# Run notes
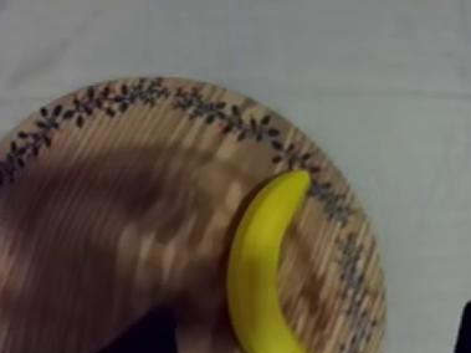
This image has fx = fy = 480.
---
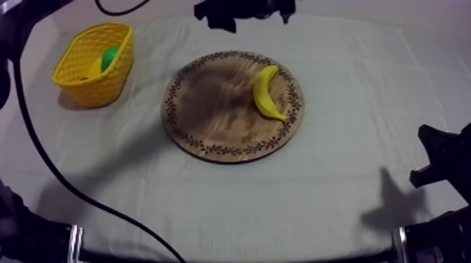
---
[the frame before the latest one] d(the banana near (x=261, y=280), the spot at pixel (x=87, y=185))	16 centimeters
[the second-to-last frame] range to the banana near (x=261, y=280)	36 centimeters
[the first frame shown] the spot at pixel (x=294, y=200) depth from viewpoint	38 centimeters
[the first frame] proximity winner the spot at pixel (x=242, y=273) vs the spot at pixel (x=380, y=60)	The spot at pixel (x=242, y=273)
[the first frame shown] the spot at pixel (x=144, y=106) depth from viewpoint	39 centimeters
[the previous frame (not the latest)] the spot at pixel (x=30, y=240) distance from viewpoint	36 centimeters
